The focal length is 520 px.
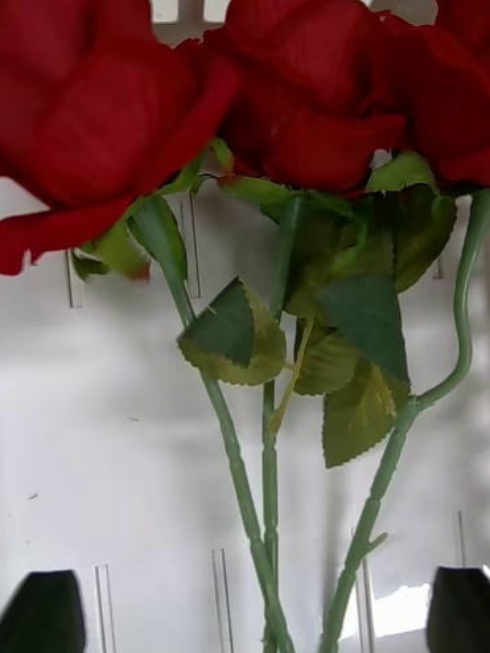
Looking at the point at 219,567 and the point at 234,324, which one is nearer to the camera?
the point at 234,324

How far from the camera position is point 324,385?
0.188m

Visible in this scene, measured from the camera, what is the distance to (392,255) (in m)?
0.180

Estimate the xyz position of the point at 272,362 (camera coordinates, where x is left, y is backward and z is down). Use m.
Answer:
(-0.009, -0.171, 0.012)

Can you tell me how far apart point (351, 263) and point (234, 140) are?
5.6 cm

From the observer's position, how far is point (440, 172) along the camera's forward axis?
150 millimetres

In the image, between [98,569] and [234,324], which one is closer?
[234,324]

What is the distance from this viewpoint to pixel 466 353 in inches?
8.43

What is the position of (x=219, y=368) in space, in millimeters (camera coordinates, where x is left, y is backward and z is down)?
(8, -163, 13)

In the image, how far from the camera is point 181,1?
18.5 centimetres

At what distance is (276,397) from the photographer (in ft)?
0.709

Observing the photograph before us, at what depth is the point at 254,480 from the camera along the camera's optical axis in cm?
21.5

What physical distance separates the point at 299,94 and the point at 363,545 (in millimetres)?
175

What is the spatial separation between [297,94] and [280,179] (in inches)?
1.00

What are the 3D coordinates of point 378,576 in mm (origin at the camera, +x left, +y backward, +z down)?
(-57, -221, 108)

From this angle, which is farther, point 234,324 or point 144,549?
point 144,549

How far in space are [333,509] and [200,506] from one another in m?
0.056

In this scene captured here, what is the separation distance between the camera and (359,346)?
151 millimetres

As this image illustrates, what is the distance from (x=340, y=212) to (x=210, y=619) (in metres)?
0.169

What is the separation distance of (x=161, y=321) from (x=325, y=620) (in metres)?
0.143

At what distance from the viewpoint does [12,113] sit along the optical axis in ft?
0.403
